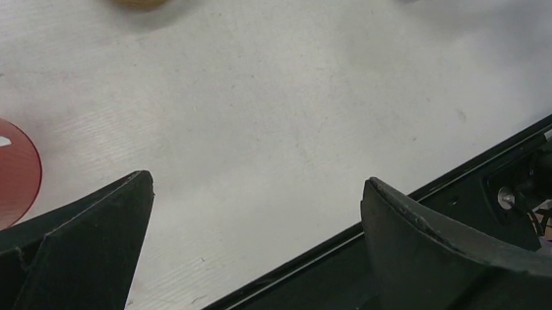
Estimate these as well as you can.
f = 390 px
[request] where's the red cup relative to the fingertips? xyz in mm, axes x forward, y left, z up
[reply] (125, 176, -18)
